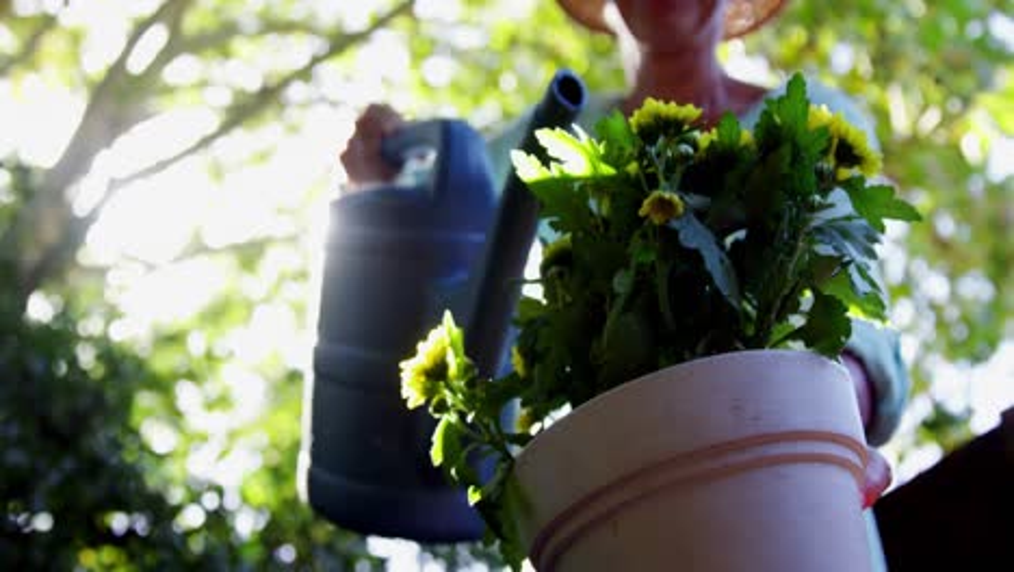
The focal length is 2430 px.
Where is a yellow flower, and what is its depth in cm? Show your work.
Pixel: (425, 369)
Opposite edges: (410, 408), (443, 326)
Size in the image = √((443 - 410)² + (408 - 326)²) = 88 px
Actual size ≈ 5.5 cm
Depth = focal length × actual size / size in the image = 2430 × 5.5 / 88 = 151.9 cm
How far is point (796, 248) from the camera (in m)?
1.465
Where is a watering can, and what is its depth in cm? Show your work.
Pixel: (399, 308)
Opposite edges: (347, 525), (555, 74)
Size in the image = √((555 - 347)² + (525 - 74)²) = 497 px
Actual size ≈ 38.8 cm
Depth = focal length × actual size / size in the image = 2430 × 38.8 / 497 = 189.7 cm
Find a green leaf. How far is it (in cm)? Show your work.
Pixel: (709, 254)
Opposite edges: (683, 215), (739, 304)
Size in the image = √((739 - 683)² + (304 - 215)²) = 105 px
Actual size ≈ 6.2 cm
Depth = focal length × actual size / size in the image = 2430 × 6.2 / 105 = 143.5 cm
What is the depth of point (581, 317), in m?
1.486
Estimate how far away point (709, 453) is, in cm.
136.9
